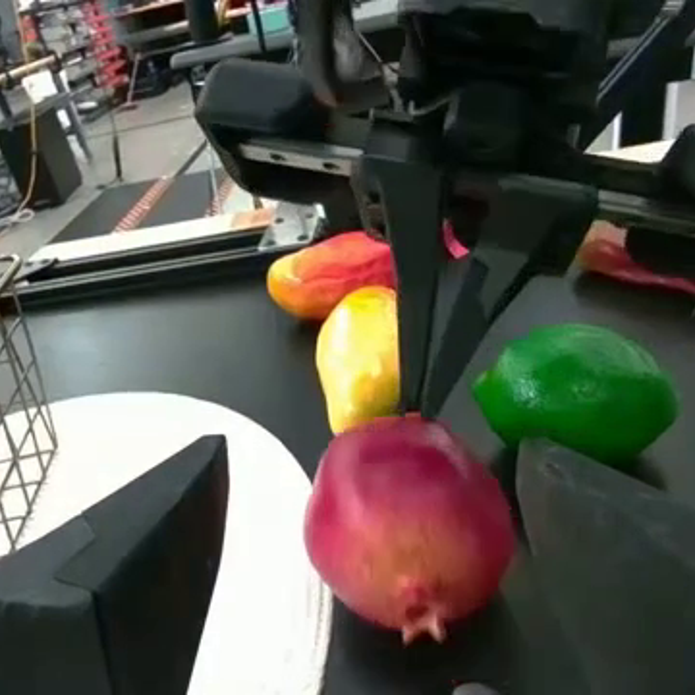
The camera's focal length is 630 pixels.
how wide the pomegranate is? 2.9in.
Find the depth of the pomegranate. 7.8in.
